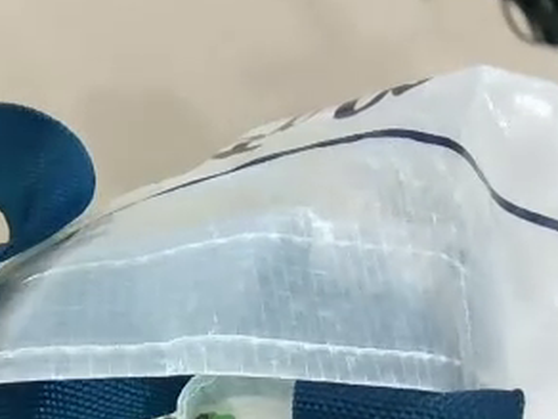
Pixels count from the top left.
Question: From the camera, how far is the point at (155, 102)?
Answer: 39.2 cm.

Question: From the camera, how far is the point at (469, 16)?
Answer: 38.1 cm.

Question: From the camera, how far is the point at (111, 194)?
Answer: 39.0 cm.

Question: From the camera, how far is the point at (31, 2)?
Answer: 40.2 cm.

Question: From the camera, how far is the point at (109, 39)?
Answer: 39.7 cm.

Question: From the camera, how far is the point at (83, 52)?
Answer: 39.8 cm.

